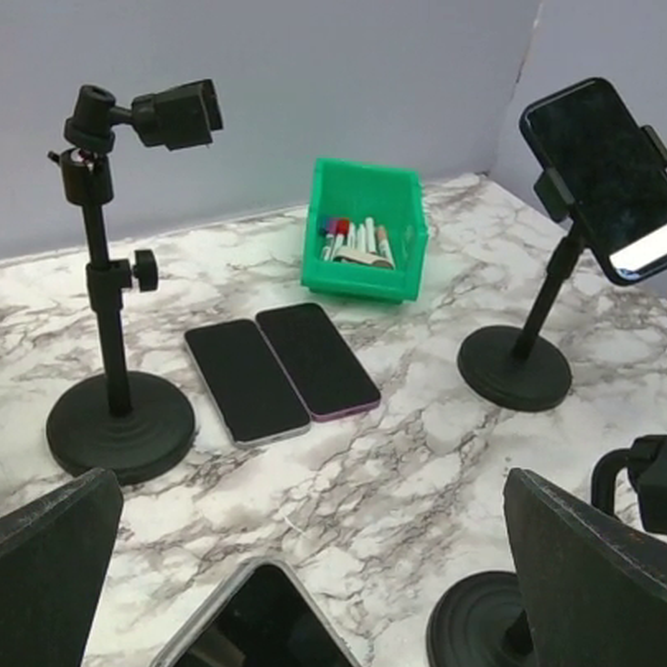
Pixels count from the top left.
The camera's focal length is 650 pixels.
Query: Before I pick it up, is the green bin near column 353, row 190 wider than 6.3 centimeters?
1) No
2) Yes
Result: 2
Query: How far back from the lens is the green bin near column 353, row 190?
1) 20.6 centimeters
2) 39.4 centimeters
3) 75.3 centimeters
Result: 3
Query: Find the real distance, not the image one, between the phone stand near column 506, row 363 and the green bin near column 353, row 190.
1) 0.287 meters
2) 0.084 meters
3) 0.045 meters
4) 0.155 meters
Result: 1
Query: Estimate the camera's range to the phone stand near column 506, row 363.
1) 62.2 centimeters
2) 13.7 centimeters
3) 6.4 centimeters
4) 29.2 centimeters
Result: 1
